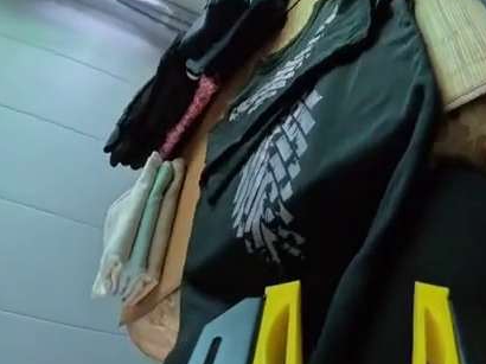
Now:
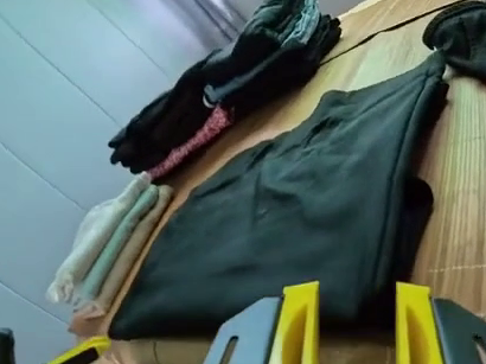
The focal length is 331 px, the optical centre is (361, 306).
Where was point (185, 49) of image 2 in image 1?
[136, 53]
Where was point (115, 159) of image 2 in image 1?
[114, 161]
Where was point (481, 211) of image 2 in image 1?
[476, 32]
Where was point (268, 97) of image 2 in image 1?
[248, 52]
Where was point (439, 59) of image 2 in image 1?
out of view
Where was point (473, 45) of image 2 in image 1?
out of view
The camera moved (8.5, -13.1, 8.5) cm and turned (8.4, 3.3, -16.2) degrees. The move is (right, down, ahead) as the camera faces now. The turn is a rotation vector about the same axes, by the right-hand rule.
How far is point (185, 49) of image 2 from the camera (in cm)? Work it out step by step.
In image 1: (136, 53)
Lens distortion: too large to triangulate
Depth ≈ 192.8 cm
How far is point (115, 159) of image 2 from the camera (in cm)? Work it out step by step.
In image 1: (114, 161)
Lens distortion: too large to triangulate
Depth ≈ 106.0 cm
